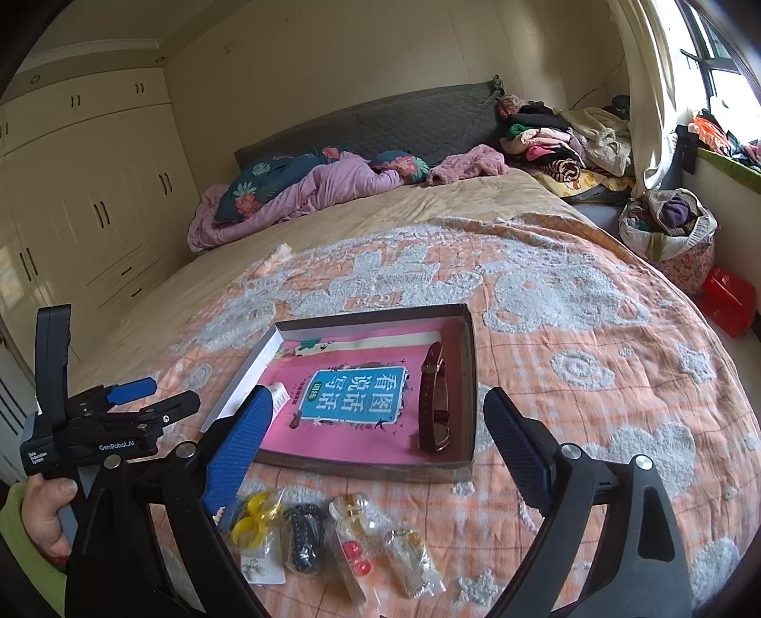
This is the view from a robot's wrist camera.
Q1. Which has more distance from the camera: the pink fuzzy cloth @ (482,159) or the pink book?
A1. pink fuzzy cloth

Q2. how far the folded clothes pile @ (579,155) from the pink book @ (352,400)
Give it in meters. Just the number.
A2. 1.655

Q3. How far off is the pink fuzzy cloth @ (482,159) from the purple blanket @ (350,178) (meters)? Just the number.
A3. 0.691

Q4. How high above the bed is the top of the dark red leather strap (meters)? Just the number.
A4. 0.070

